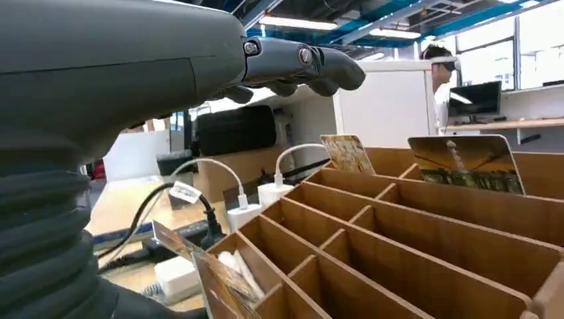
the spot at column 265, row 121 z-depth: 0.86 m.
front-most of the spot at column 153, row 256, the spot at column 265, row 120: The spot at column 153, row 256.
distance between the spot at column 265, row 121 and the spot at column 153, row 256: 0.51 m.
